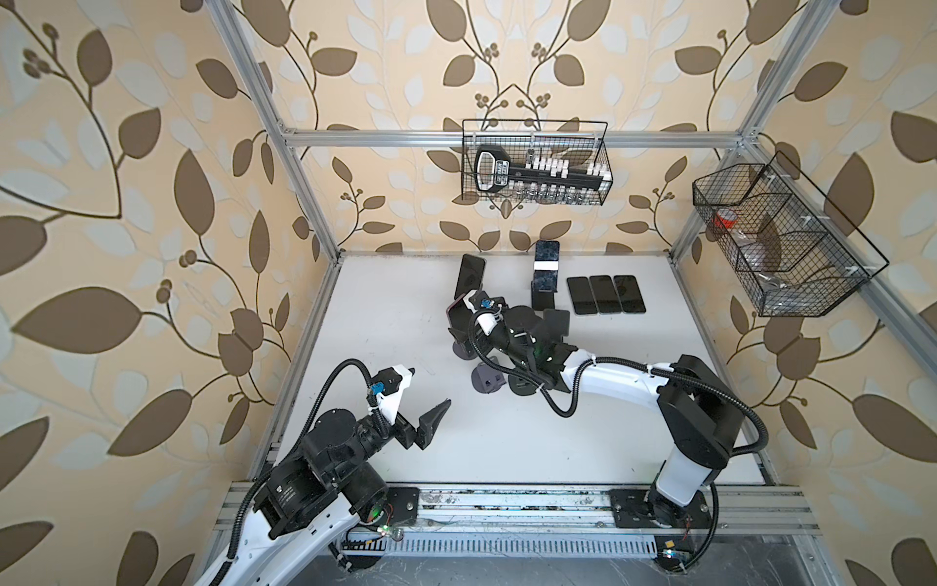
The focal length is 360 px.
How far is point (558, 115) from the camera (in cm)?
90.5
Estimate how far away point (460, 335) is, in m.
0.738
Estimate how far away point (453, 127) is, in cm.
92.6
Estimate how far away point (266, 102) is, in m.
0.864
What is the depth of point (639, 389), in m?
0.509
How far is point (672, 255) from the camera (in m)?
1.246
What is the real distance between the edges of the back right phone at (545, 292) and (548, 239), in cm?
15.4
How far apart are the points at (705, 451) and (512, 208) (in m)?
0.835
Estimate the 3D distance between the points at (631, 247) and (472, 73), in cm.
76.8
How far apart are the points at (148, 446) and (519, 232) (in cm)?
101.3
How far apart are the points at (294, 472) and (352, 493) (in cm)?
18.2
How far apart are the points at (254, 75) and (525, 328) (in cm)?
84.2
